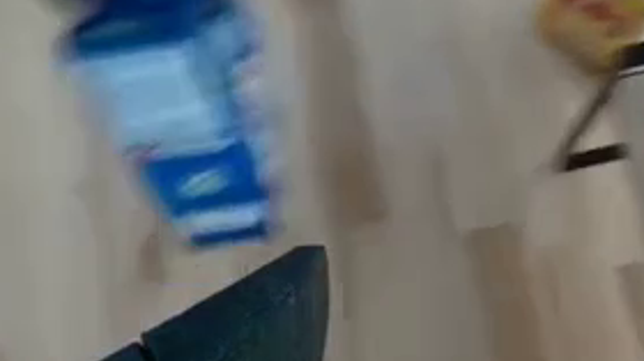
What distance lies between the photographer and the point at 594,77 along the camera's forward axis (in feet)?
1.65

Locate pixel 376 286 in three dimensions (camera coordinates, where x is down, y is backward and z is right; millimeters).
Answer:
(68, -485, 36)

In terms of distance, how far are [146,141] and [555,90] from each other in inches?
12.51

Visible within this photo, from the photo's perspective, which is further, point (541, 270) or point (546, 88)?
point (546, 88)

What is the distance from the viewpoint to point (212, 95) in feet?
0.88

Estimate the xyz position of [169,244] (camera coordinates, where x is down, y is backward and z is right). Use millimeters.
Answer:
(41, -509, -95)

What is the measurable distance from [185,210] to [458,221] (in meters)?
0.22

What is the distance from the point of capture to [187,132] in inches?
11.04

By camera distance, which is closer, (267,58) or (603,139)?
(603,139)

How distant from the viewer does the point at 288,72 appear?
0.53 meters

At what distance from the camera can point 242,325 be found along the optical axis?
83mm

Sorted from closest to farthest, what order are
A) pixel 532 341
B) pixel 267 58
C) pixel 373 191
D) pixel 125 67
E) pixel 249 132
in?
pixel 125 67
pixel 249 132
pixel 532 341
pixel 373 191
pixel 267 58

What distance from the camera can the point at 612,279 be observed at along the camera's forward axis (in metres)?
0.47

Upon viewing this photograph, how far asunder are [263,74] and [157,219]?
0.392 ft

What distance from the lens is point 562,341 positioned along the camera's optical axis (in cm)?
46.0

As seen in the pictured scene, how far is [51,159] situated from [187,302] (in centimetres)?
13.5

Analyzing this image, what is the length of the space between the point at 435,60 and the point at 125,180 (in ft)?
0.73

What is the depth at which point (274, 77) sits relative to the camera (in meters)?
0.53

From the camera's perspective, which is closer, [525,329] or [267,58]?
[525,329]

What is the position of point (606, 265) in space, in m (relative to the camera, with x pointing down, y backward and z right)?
(0.057, -0.469, 0.186)

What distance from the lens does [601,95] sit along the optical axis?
0.36m

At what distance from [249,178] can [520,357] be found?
0.25 metres

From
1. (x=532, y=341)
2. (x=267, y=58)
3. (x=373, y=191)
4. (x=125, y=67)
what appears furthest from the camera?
(x=267, y=58)
